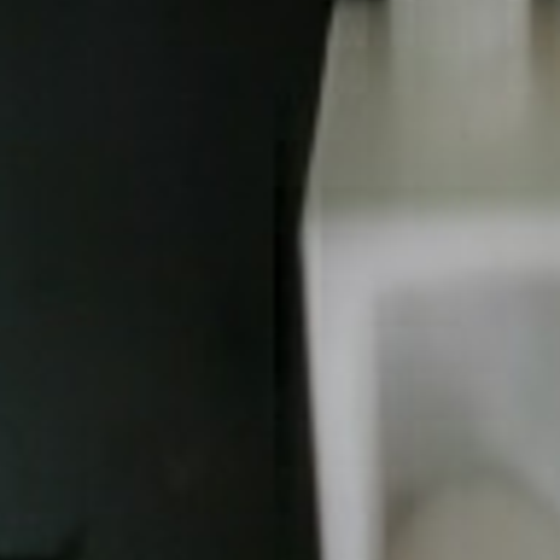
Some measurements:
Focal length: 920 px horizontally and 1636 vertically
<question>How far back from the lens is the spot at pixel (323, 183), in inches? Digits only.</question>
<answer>3.6</answer>
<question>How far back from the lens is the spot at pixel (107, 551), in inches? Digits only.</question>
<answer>5.6</answer>
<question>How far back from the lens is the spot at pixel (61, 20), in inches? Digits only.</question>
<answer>4.6</answer>
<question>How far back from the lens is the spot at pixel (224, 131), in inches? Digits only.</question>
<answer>4.7</answer>
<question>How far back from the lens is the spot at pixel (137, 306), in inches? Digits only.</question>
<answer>5.1</answer>
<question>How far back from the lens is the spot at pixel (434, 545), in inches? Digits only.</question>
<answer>4.9</answer>
